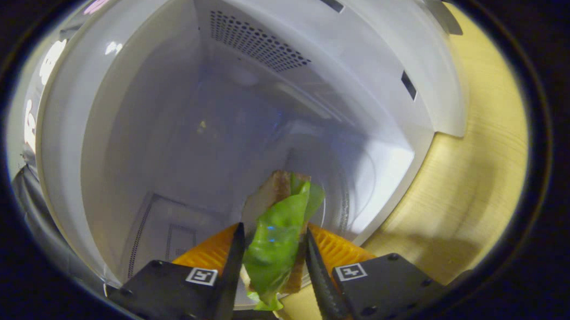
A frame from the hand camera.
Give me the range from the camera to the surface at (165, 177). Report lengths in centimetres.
28.1
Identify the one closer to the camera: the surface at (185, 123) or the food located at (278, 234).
food located at (278, 234)
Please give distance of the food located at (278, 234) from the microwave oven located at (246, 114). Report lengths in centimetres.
26.0
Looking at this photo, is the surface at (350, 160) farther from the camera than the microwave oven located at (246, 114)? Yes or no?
No.
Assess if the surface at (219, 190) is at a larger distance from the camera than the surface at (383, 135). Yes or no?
Yes.
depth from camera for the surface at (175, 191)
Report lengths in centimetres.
29.1
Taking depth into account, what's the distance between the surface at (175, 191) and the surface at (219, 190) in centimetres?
9.1
